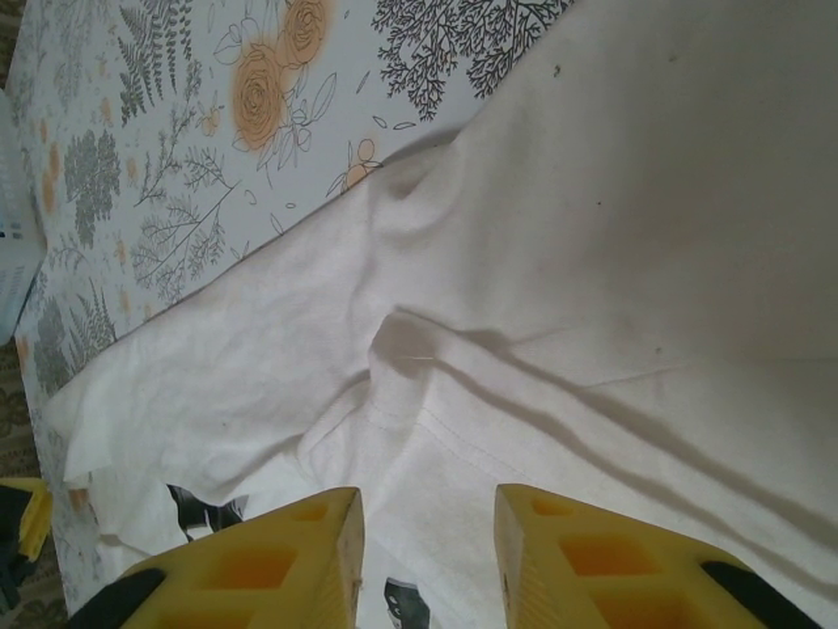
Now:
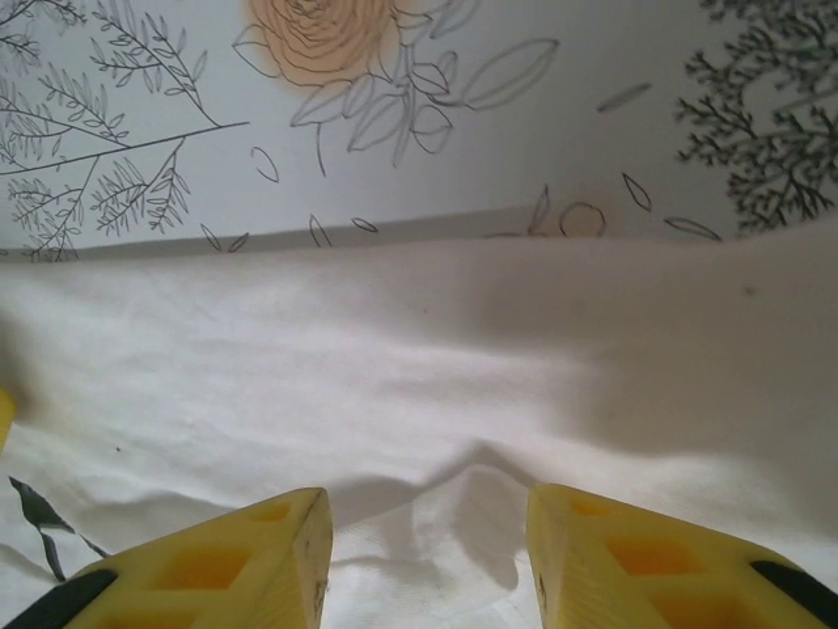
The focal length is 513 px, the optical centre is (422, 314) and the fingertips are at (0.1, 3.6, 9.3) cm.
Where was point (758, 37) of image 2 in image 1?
[396, 30]
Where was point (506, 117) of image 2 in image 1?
[327, 117]
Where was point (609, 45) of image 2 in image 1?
[352, 63]
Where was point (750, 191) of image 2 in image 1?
[416, 95]
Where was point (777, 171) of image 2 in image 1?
[422, 80]
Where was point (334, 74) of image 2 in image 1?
[267, 135]
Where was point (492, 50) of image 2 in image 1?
[316, 90]
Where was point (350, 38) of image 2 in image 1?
[270, 115]
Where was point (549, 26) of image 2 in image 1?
[331, 68]
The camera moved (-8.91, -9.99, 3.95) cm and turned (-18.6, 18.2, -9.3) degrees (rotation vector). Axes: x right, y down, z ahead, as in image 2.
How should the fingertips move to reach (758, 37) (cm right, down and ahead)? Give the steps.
In image 1: (396, 30)
Lens distortion: small
Without the rotation = (396, 30) rotated by (18.6, -18.2, 9.3) degrees = (271, -296)
Disparity in x = 271 - 758 = -487 px
Pixels from centre = 271 - 422 = -151 px
Depth = (focal length × move right - pixels from centre × move ahead) / disparity = (513 × (-8.91) - (-151) × 3.95) / (-487) = (-4570.83 - (-596.45)) / (-487) = -3974.38 / (-487) = 8.2 cm
Right of the camera = (x - centre x) × depth / focal length = (758 - 422) × 8.2 / 513 = 5.4 cm
Down from the camera = (y - centre y) × depth / focal length = (37 - 314) × 8.2 / 513 = -4.4 cm
Offset = (right, down, depth) - fingertips = (5.4, -4.4, 8.2) - (0.1, 3.6, 9.3) = (5.3, -8.0, -1.1) cm
Would closing now pinch that exact spot? no
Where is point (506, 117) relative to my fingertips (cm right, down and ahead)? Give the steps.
In image 1: (327, 117)
Lens distortion: small
Without the rotation = (327, 117) rotated by (18.6, -18.2, 9.3) degrees = (158, -191)
Disparity in x = 158 - 506 = -348 px
Pixels from centre = 158 - 422 = -264 px
Depth = (focal length × move right - pixels from centre × move ahead) / disparity = (513 × (-8.91) - (-264) × 3.95) / (-348) = (-4570.83 - (-1042.8)) / (-348) = -3528.03 / (-348) = 10.1 cm
Right of the camera = (x - centre x) × depth / focal length = (506 - 422) × 10.1 / 513 = 1.7 cm
Down from the camera = (y - centre y) × depth / focal length = (117 - 314) × 10.1 / 513 = -3.9 cm
Offset = (right, down, depth) - fingertips = (1.7, -3.9, 10.1) - (0.1, 3.6, 9.3) = (1.6, -7.5, 0.8) cm
Would closing now pinch that exact spot? no
